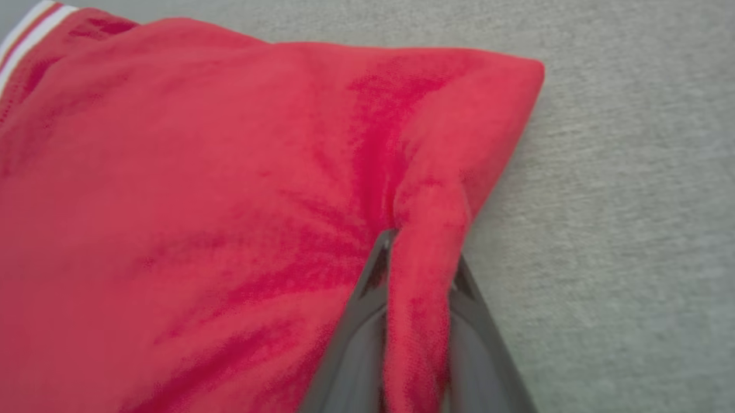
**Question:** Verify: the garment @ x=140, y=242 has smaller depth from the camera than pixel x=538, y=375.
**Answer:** nope

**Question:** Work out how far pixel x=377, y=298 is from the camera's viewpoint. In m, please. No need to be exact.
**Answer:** about 0.08 metres

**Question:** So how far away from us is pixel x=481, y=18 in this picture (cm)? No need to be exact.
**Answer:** about 15 centimetres

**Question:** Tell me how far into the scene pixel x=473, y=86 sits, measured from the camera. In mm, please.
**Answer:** about 107 millimetres

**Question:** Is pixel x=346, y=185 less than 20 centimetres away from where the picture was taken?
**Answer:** yep

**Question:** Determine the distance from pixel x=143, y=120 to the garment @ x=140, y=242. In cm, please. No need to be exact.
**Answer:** about 5 centimetres

